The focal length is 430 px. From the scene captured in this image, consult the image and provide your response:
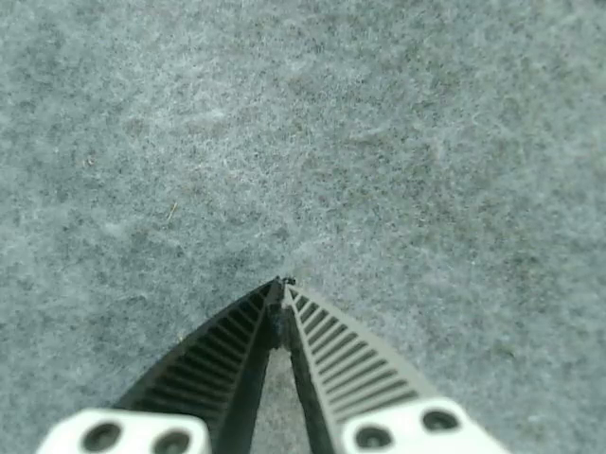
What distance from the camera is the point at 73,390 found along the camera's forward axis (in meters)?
0.138

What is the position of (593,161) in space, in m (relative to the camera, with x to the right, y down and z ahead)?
(0.089, -0.020, 0.131)

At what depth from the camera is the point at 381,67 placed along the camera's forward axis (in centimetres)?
13.9

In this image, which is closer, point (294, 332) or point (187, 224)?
point (294, 332)

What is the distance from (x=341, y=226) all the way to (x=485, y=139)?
0.053 metres

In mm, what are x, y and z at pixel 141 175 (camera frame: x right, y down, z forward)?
(-53, -17, 142)

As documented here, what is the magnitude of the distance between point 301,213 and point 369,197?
22 mm

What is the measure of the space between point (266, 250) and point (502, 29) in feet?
0.339

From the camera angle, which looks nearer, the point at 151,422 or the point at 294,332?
the point at 151,422

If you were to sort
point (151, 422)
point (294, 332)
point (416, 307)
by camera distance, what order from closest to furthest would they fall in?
point (151, 422)
point (294, 332)
point (416, 307)

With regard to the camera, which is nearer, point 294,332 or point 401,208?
point 294,332

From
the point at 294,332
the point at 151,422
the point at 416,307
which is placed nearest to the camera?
the point at 151,422

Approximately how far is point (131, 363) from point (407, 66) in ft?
0.428

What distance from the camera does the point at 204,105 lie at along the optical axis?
0.142 meters

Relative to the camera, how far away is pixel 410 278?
13.2 centimetres

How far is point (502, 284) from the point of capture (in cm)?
13.0

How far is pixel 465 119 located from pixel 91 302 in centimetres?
13.4

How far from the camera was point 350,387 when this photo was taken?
82 mm

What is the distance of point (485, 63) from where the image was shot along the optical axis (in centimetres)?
13.6

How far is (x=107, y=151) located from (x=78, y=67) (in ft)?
0.106

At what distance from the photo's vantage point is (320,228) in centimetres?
13.6

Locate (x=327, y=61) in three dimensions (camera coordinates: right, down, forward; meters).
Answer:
(0.008, -0.055, 0.140)

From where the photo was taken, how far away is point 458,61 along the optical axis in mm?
137
